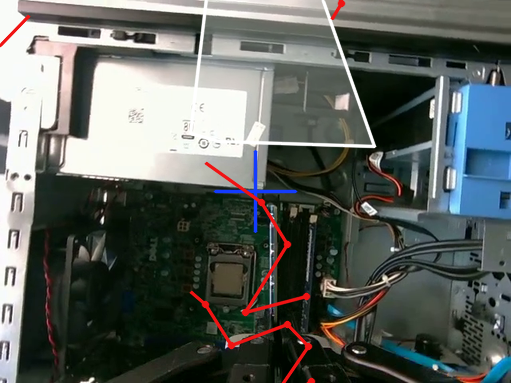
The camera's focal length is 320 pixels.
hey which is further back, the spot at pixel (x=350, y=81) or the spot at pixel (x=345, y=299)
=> The spot at pixel (x=345, y=299)
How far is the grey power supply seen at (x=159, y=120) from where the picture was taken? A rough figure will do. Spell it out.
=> Twenty centimetres
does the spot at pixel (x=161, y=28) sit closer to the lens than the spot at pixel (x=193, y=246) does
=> Yes
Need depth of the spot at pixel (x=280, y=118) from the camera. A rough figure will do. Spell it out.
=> Thirty-five centimetres
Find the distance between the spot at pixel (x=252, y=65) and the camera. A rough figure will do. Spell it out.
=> Twenty centimetres
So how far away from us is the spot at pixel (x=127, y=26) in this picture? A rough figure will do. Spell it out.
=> Nineteen centimetres
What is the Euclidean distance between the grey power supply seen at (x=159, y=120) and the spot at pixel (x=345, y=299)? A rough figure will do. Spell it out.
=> Twenty-six centimetres
